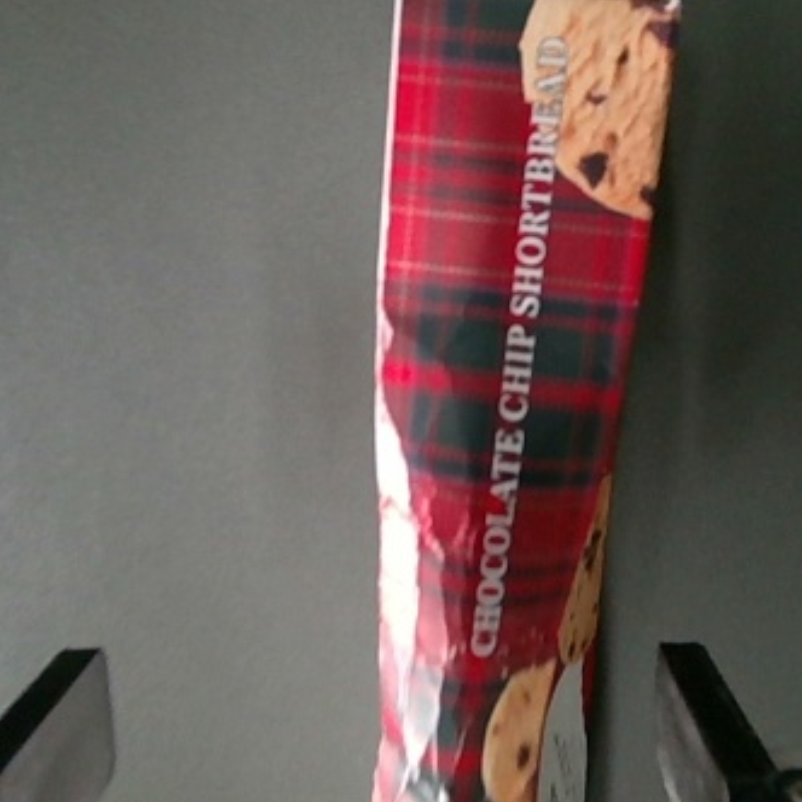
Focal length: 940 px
Operator: Looking at the gripper, is the long plaid carton at pixel <522, 411> off to its left or its right?
Robot: right
Operator: What's the vertical misalignment between the gripper heading and the long plaid carton at pixel <522, 411>, seen in the wrist cam? A rough figure will do. Don't use digits.
Robot: up: four centimetres
